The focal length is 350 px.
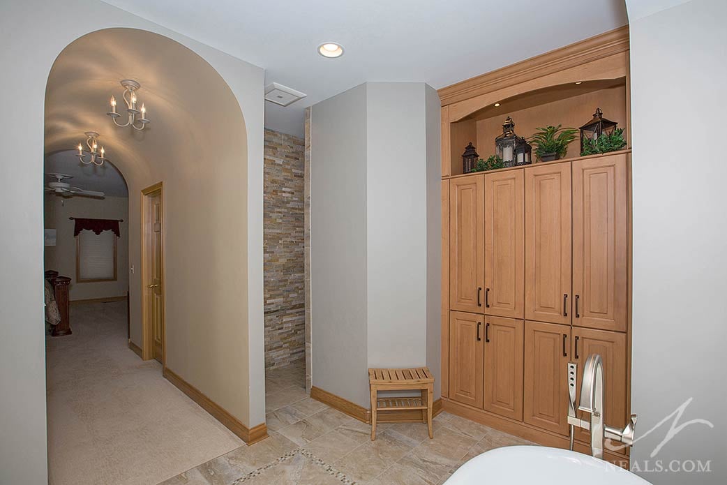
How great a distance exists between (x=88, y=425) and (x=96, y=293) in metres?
7.81

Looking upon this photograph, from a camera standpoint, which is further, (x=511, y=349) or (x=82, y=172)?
(x=82, y=172)

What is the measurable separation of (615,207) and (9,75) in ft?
11.2

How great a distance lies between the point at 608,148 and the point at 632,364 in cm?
140

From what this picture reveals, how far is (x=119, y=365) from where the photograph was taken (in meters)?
4.27

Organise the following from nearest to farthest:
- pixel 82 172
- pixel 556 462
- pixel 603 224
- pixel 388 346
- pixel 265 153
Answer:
pixel 556 462, pixel 603 224, pixel 388 346, pixel 265 153, pixel 82 172

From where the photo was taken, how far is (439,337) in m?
3.10

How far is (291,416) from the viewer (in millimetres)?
2994

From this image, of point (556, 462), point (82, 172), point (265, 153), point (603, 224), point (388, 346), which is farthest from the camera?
point (82, 172)

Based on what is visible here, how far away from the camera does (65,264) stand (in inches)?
334

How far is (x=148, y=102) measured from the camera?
3049 millimetres

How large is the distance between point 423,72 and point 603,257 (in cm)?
190

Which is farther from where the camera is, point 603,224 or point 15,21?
point 603,224

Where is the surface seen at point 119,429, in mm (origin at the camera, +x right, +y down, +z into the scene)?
(-1960, 1503, 2783)

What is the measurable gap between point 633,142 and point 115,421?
4.19 m

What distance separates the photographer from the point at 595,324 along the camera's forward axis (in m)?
2.39

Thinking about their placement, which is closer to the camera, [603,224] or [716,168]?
[716,168]

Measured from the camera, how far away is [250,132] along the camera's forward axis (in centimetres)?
262

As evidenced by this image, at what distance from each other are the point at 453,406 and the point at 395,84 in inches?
111

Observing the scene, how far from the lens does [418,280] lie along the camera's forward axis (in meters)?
2.93

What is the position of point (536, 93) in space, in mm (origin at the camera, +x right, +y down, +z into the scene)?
(1351, -1168, 2709)

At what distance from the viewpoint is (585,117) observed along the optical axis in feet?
8.96

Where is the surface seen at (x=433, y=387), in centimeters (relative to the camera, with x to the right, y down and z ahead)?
(58, 121, 288)
